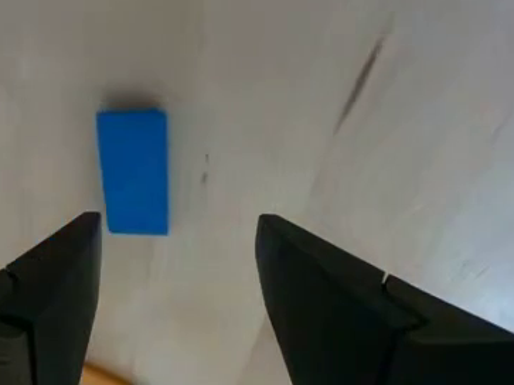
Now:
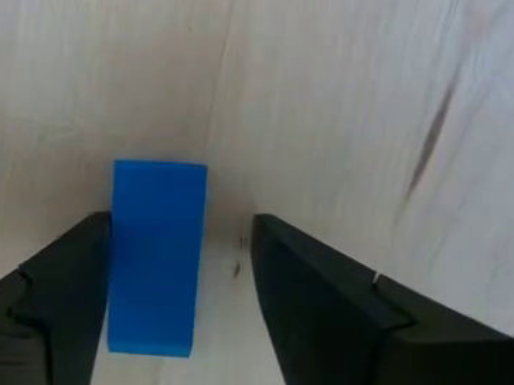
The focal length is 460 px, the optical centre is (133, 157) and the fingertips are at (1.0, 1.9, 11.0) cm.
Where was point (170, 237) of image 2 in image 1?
[145, 162]
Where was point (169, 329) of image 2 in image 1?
[152, 219]
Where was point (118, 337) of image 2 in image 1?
[117, 224]
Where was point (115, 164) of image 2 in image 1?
[96, 117]
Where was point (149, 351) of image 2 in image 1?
[140, 232]
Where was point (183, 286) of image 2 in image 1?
[157, 196]
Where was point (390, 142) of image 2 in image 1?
[326, 79]
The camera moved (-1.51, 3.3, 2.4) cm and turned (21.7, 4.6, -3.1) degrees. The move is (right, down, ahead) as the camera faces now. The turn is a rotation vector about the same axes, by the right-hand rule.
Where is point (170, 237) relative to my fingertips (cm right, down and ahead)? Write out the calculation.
Match in image 1: (145, 162)
Lens distortion: small
Corrected for the turn = (145, 162) rotated by (-21.7, -4.6, 3.1) degrees = (102, 346)
Disparity in y = 346 - 237 = 109 px
Pixels from centre = 346 - 157 = 189 px
Depth = (focal length * move down - pixels from centre * move ahead) / disparity = (460 * 3.3 - 189 * 2.4) / 109 = (1518 - 453.6) / 109 = 1064.4 / 109 = 9.8 cm
Right of the camera = (x - centre x) * depth / focal length = (170 - 133) * 9.8 / 460 = 0.8 cm
Down from the camera = (y - centre y) * depth / focal length = (237 - 157) * 9.8 / 460 = 1.7 cm
From the fingertips = (right, down, depth) - fingertips = (0.8, 1.7, 9.8) - (1.0, 1.9, 11.0) = (-0.2, -0.2, -1.2) cm
Between the fingers? yes
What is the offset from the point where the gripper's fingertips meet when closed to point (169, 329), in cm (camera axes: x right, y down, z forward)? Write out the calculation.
Match in image 1: (152, 219)
Lens distortion: small
Corrected for the turn = (152, 219) rotated by (-21.7, -4.6, 3.1) degrees = (106, 416)
Disparity in y = 416 - 329 = 87 px
Pixels from centre = 416 - 157 = 259 px
Depth = (focal length * move down - pixels from centre * move ahead) / disparity = (460 * 3.3 - 259 * 2.4) / 87 = (1518 - 621.6) / 87 = 896.4 / 87 = 10.3 cm
Right of the camera = (x - centre x) * depth / focal length = (169 - 133) * 10.3 / 460 = 0.8 cm
Down from the camera = (y - centre y) * depth / focal length = (329 - 157) * 10.3 / 460 = 3.9 cm
From the fingertips = (right, down, depth) - fingertips = (0.8, 3.9, 10.3) - (1.0, 1.9, 11.0) = (-0.2, 2.0, -0.7) cm
Between the fingers? maybe
